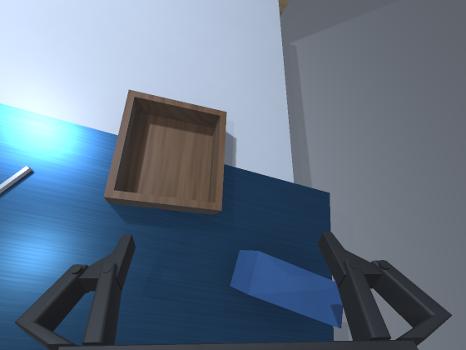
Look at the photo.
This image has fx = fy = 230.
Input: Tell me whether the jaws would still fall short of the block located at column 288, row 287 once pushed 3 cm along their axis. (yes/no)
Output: no
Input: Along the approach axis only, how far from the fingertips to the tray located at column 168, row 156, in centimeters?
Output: 11.8 cm
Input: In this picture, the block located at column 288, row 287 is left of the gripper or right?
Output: right
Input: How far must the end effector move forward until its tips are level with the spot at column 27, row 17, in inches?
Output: 8.4 in
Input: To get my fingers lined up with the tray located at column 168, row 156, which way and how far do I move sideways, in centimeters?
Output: 5.3 cm left
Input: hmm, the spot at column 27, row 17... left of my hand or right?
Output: left
